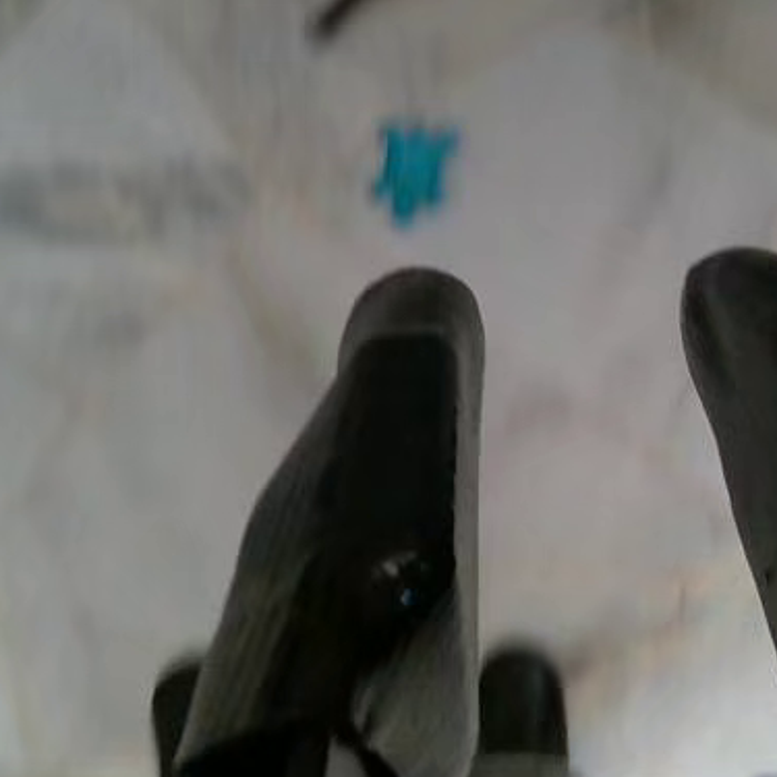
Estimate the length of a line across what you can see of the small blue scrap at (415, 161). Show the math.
True size ≈ 9.0 cm
Opposite edges: (405, 225), (422, 125)
Size in pixels = √((422 - 405)² + (225 - 125)²) = 101 px
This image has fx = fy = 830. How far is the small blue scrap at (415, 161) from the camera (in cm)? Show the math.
Distance from the camera = focal length × true size / size in pixels = 830 × 9.0 / 101 = 74.0 cm
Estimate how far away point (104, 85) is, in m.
0.814
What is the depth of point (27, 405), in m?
0.737
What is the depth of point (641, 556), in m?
0.644
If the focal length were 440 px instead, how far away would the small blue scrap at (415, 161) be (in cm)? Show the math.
Distance from the camera = focal length × true size / size in pixels = 440 × 9.0 / 101 = 39.2 cm
